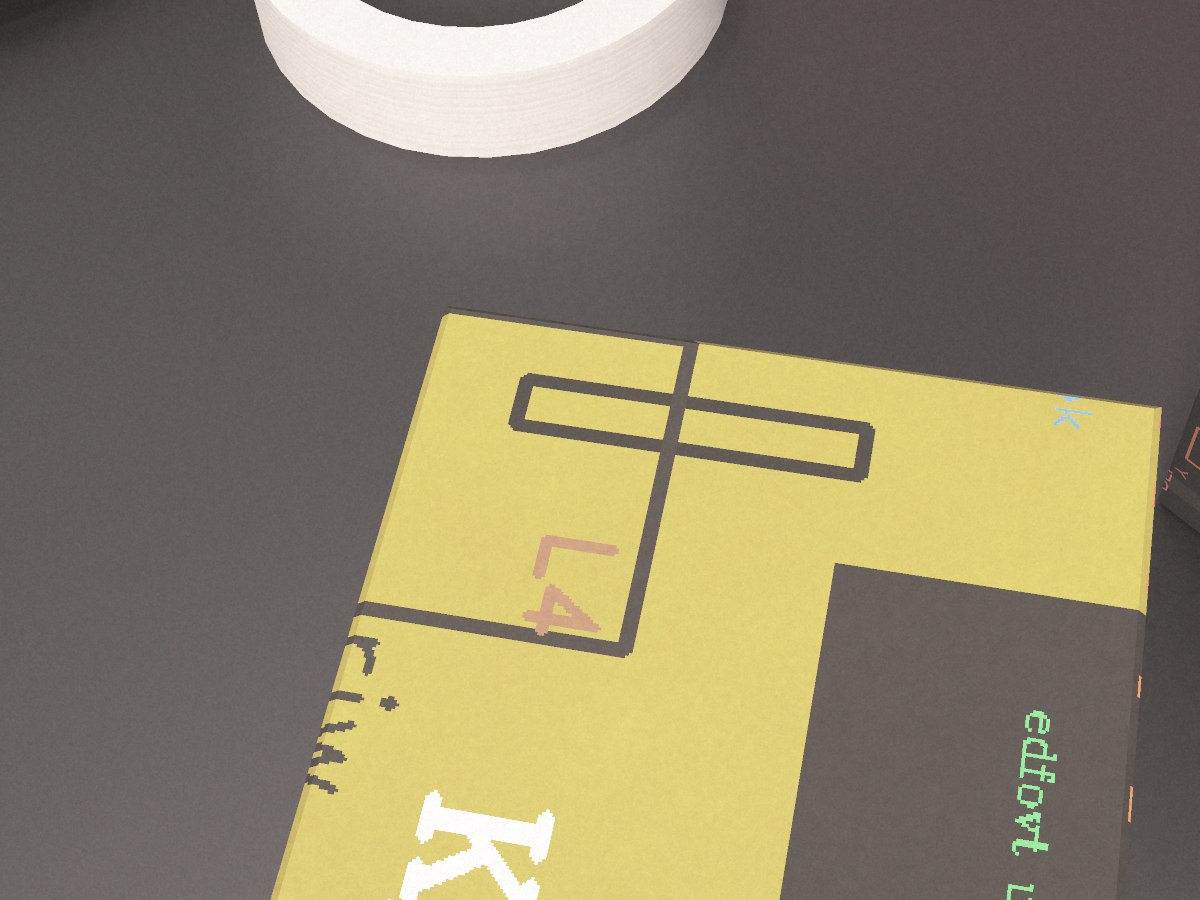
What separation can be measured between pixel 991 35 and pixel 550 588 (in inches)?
10.71

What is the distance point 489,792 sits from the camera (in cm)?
17.5

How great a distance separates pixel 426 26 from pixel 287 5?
2.8 cm

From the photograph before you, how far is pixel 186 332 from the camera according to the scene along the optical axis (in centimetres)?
39.5

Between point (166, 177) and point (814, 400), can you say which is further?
point (166, 177)

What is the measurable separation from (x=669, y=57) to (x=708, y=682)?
25.3cm

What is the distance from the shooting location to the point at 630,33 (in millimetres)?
398

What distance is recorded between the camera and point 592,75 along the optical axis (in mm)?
401

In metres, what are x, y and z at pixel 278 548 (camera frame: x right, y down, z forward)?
(-0.057, 0.018, 0.369)

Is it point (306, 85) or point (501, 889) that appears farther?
point (306, 85)

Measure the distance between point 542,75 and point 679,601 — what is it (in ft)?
0.751

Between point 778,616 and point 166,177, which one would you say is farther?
point 166,177

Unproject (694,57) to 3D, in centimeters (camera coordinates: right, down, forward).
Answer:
(1.9, -8.0, 42.2)

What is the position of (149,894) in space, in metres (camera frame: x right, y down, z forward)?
(-0.073, 0.072, 0.336)

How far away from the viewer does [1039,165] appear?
0.407m

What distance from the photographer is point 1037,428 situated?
0.192m

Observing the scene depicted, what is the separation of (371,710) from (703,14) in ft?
0.864

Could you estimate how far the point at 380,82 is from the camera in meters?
0.401

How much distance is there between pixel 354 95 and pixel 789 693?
255mm

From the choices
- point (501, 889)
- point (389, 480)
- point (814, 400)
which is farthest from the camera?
point (389, 480)

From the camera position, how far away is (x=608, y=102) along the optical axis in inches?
16.13

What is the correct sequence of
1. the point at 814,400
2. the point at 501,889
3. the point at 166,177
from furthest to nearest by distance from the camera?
1. the point at 166,177
2. the point at 814,400
3. the point at 501,889

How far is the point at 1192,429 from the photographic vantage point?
0.343 m
